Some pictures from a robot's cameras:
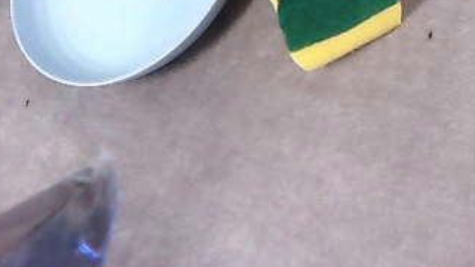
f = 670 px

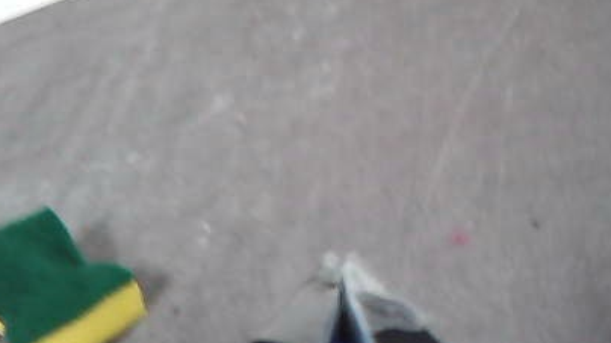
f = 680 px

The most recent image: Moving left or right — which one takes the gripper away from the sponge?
right

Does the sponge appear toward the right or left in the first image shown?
right

